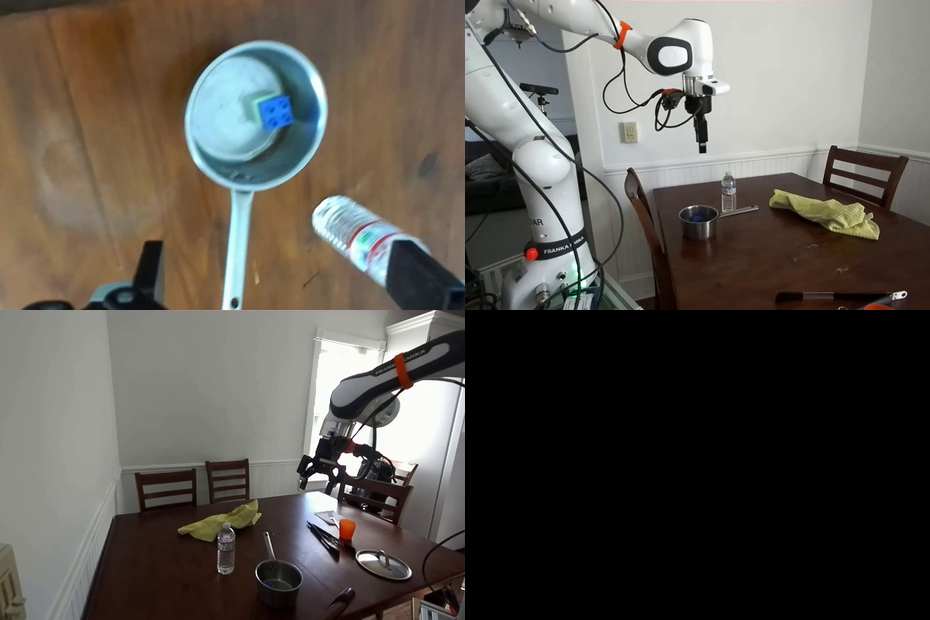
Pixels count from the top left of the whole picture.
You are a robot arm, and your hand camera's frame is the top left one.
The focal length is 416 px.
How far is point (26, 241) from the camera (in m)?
0.501
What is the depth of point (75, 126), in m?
0.468
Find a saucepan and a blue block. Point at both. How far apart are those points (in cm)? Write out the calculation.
Saucepan: pixel (238, 169), depth ~ 50.3 cm
Blue block: pixel (275, 113), depth ~ 48.6 cm
Gap across the image ~ 7.8 cm
Depth gap = 50.3 - 48.6 = 1.7 cm
Total distance = sqrt(gap across the image**2 + depth gap**2) = sqrt(7.8**2 + 1.7**2) = 8.0 cm
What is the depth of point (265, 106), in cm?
48.7
